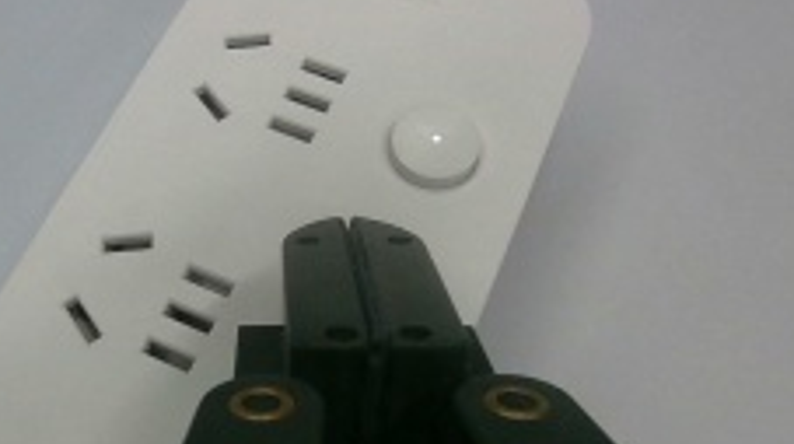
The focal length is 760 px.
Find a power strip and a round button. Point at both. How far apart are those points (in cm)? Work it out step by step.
Power strip: at (348, 92), depth ≈ 13.2 cm
Round button: at (435, 145), depth ≈ 12.6 cm
Gap across the image ≈ 1.8 cm
Depth gap = 13.2 - 12.6 = 0.6 cm
Straight-line distance = sqrt(gap across the image^2 + depth gap^2) = sqrt(1.8^2 + 0.6^2) = 1.9 cm
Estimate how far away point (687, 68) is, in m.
0.167
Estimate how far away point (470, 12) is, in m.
0.137
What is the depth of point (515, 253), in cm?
15.2
